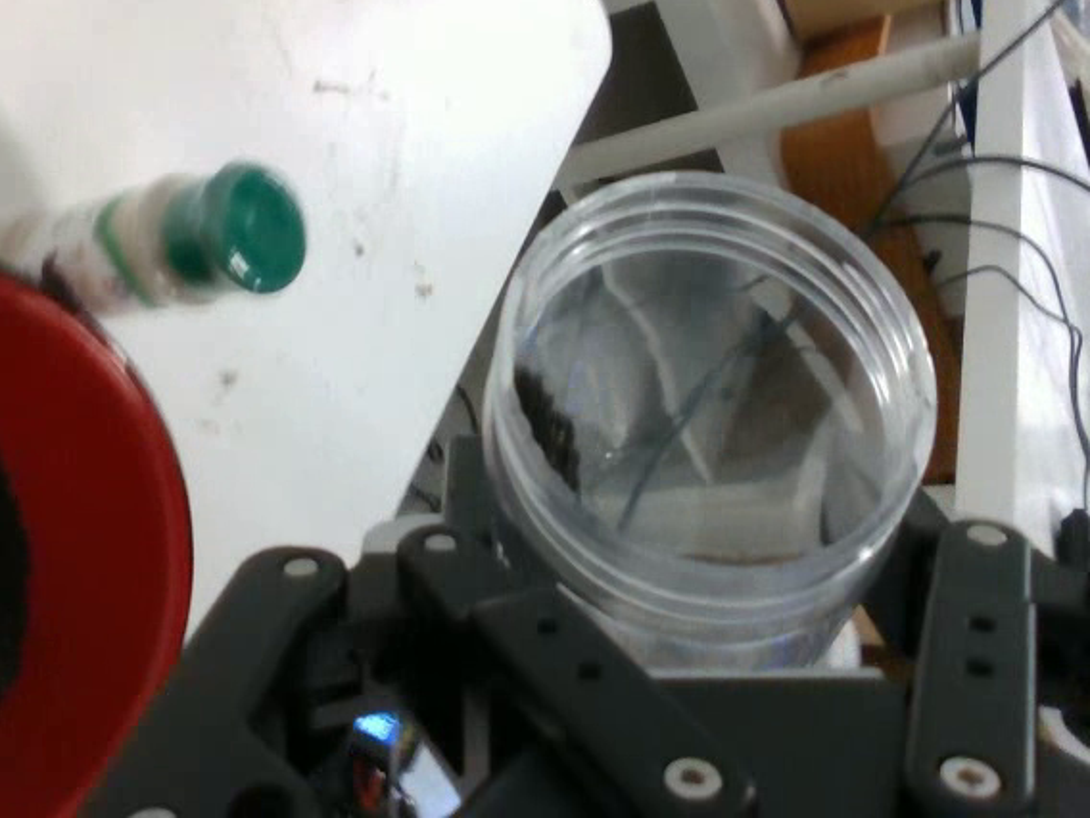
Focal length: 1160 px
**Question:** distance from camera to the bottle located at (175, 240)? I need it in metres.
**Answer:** Maybe 0.316 metres.

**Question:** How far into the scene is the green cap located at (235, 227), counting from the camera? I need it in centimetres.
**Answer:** 30.9 centimetres.

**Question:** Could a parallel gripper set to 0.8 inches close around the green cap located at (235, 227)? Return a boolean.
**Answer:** false

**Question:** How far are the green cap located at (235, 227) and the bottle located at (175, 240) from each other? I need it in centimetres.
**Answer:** Around 1.9 centimetres.

